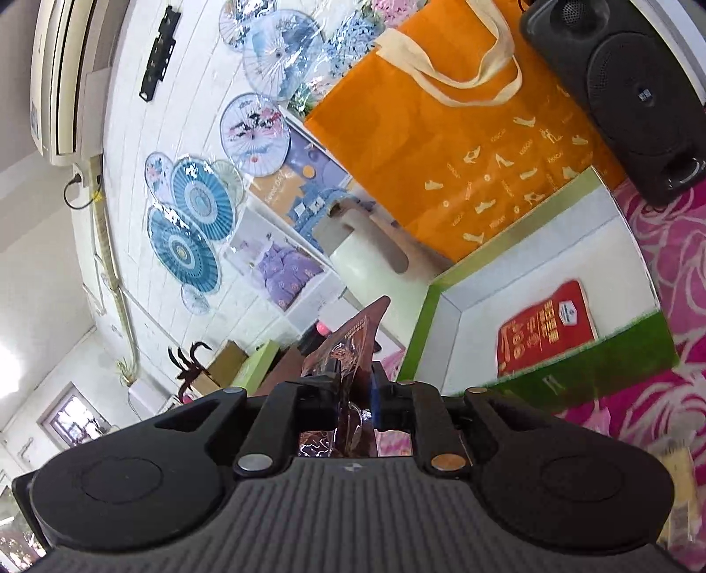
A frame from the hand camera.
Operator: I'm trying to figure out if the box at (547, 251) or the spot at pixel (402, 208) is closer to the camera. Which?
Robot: The box at (547, 251)
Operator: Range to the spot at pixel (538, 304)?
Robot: 30.4 cm
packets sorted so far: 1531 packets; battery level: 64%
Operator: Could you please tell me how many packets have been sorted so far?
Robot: 1531 packets
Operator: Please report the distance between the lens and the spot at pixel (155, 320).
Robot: 125.7 cm
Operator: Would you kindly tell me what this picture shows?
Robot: It shows a black gripper holding a shiny brown packet near an open box with a red packet inside, on a table with a pink patterned cloth in a decorated room.
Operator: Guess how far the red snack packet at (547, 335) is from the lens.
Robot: 26.0 cm
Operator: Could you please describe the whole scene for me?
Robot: A black gripper is holding a shiny brown packet in front of a table with a pink patterned cloth, where an open green and white box contains a red packet. An orange bag with cream handles, a black speaker and a pale jug-like container stand nearby. Behind them, a white wall is decorated with blue and white round fan-like ornaments and pictures, and the view is tilted.
